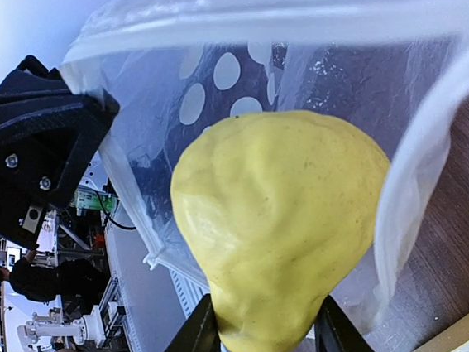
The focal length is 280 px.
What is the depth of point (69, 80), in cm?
7.7
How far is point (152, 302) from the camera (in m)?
0.592
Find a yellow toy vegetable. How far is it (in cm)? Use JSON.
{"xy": [276, 190], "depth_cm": 6.7}
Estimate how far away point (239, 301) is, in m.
0.071
